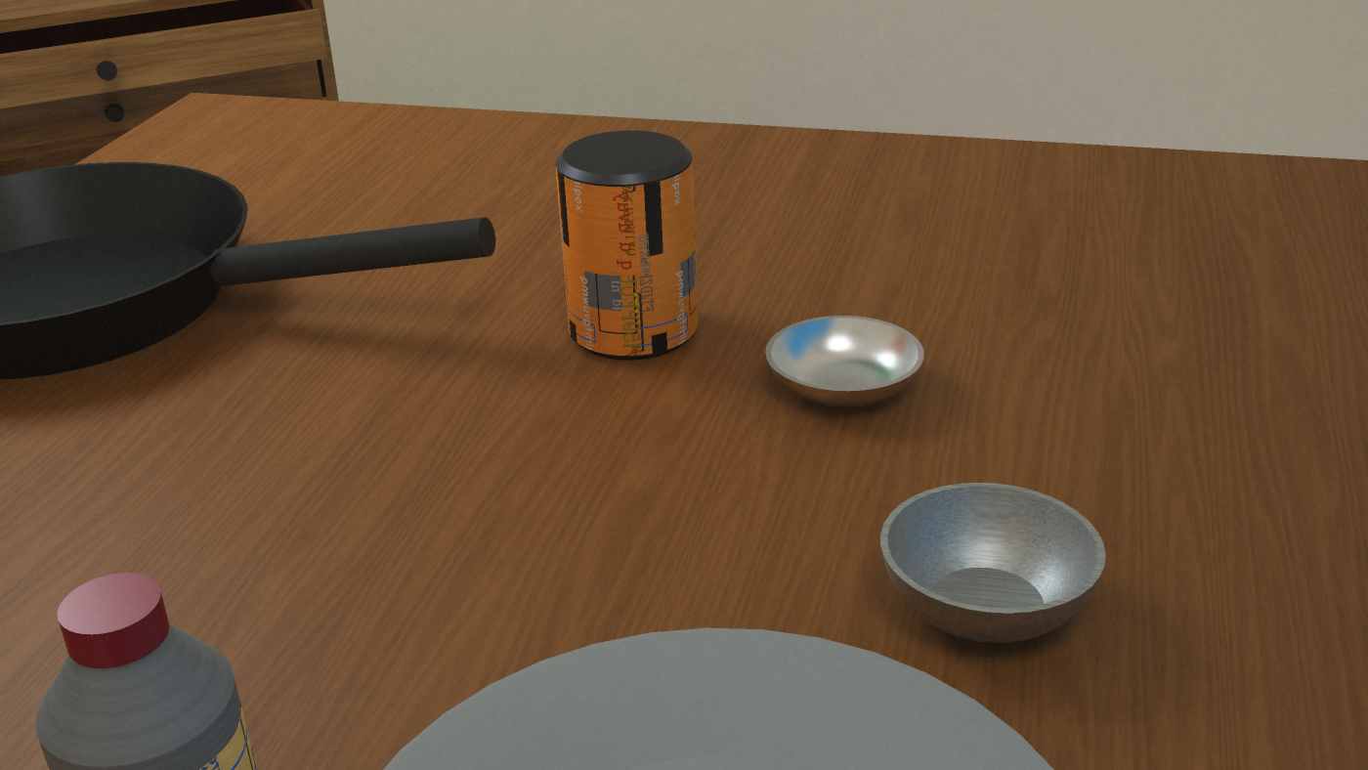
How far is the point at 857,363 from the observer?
2.672ft

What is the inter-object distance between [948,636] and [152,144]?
2.646ft

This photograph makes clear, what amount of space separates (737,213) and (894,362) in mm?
241

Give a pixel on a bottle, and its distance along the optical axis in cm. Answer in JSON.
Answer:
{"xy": [138, 688], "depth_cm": 45.1}

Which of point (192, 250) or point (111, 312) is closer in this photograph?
point (111, 312)

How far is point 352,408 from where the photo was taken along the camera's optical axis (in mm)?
798

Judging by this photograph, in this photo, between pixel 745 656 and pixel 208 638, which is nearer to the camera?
pixel 745 656

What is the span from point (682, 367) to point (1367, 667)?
14.82 inches

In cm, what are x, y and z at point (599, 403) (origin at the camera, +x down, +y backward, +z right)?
(1.0, -79.5, -4.5)

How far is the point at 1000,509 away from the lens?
656mm

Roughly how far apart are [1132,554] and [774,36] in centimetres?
307.6

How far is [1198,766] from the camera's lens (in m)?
0.551

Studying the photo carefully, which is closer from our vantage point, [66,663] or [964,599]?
[66,663]

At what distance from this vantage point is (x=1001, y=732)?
21.33 inches

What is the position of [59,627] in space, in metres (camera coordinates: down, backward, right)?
(0.104, -0.645, -0.268)

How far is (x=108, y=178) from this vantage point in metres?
1.002

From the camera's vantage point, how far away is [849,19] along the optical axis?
3707 mm

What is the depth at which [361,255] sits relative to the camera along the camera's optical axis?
2.759 feet

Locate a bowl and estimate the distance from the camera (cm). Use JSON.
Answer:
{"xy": [992, 560], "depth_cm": 65.4}
